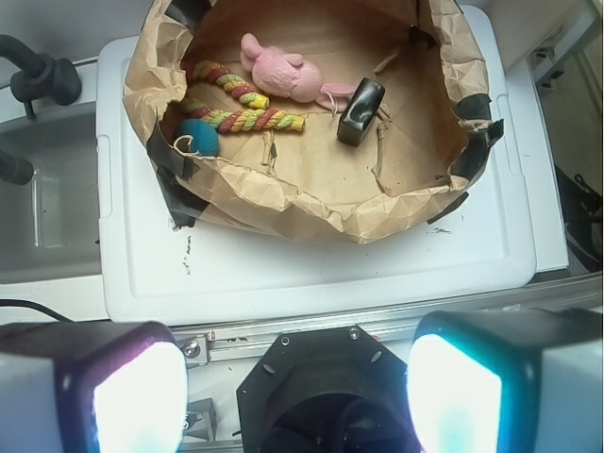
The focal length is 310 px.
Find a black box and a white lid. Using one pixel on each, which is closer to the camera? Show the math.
Black box: at (361, 112), depth ≈ 25.4 cm
White lid: at (311, 268), depth ≈ 29.1 cm
Comparison: 25.4 < 29.1
Closer to the camera: black box
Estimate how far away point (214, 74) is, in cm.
28.9
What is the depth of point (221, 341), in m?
0.290
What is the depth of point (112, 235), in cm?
29.8
